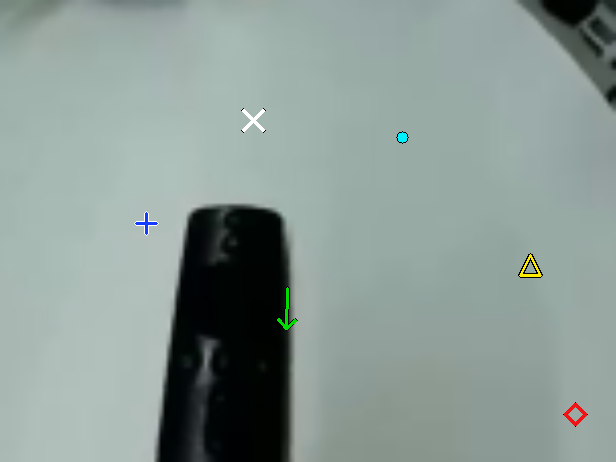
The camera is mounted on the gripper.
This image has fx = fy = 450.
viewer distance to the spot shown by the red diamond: 6.3 in
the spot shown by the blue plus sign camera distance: 7.3 in
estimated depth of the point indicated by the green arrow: 6.4 in
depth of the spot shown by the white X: 9.5 in
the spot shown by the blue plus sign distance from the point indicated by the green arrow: 3.1 in
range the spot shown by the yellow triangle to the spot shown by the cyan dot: 3.9 in
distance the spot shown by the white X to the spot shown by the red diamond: 8.5 in
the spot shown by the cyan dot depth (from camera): 9.9 in
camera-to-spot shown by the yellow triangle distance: 8.2 in
